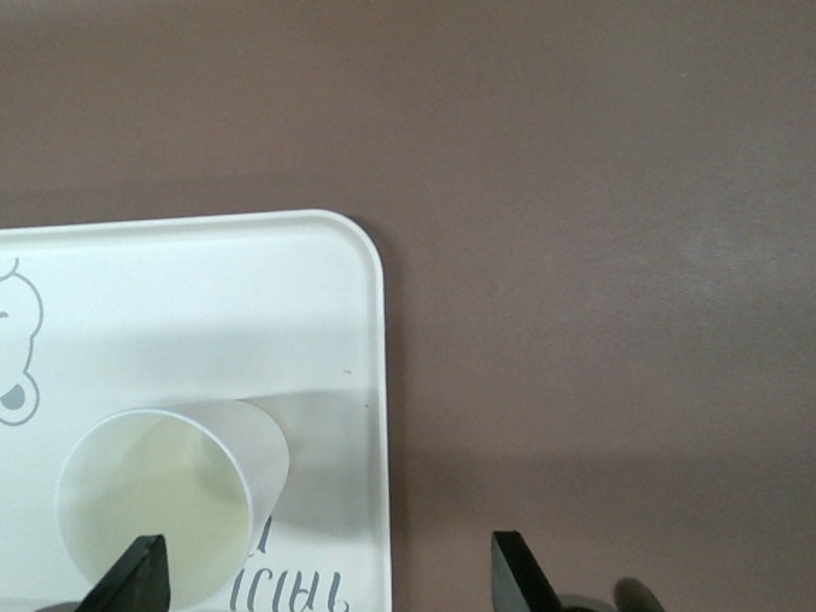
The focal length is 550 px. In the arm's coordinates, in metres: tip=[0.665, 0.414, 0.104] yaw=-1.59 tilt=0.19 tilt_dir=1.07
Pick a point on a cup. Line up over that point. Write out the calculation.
Cup: at (193, 474)
Where the gripper would land: (377, 459)
Error right in the image: about -0.095 m
Error up in the image: about -0.011 m
Image right, in the arm's axes = (cos(yaw), sin(yaw)) = (cos(-1.59), sin(-1.59)) = (-0.019, -1.000)
Image up, in the arm's axes = (-sin(yaw), cos(yaw)) = (1.000, -0.019)
Move = error right * image right + error up * image up = -0.095 * (-0.019, -1.000) + (-0.011) * (1.000, -0.019) = (-0.009, 0.095) m
New position = tip + move = (0.665, 0.414) + (-0.009, 0.095) = (0.656, 0.509) m
Length of the move = sqrt((-0.009)^2 + 0.095^2) = 0.095 m
Already lined up (within 0.02 m)? 0.095 >= 0.02, so no
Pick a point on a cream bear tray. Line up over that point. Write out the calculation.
Cream bear tray: at (44, 331)
Where the gripper would land: (377, 459)
Error right in the image: about -0.178 m
Error up in the image: about 0.064 m
Image right, in the arm's axes = (cos(yaw), sin(yaw)) = (cos(-1.59), sin(-1.59)) = (-0.019, -1.000)
Image up, in the arm's axes = (-sin(yaw), cos(yaw)) = (1.000, -0.019)
Move = error right * image right + error up * image up = -0.178 * (-0.019, -1.000) + 0.064 * (1.000, -0.019) = (0.067, 0.177) m
New position = tip + move = (0.665, 0.414) + (0.067, 0.177) = (0.732, 0.591) m
Length of the move = sqrt(0.067^2 + 0.177^2) = 0.189 m
Already lined up (within 0.02 m)? 0.189 >= 0.02, so no
